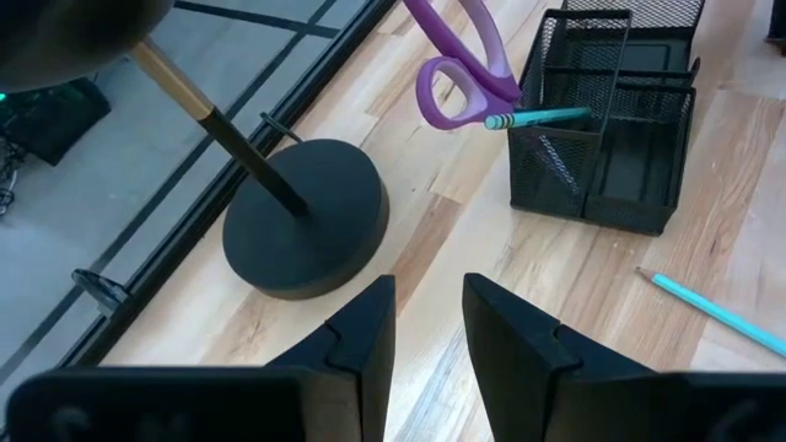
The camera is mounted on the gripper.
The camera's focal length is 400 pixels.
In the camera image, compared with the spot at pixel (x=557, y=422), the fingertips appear higher.
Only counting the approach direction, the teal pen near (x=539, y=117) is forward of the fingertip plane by 14.3 cm.
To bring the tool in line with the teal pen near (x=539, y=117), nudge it right.
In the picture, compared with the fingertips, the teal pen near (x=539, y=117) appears higher.
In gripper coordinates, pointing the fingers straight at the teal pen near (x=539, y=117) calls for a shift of 7.3 cm to the right and 3.6 cm up.
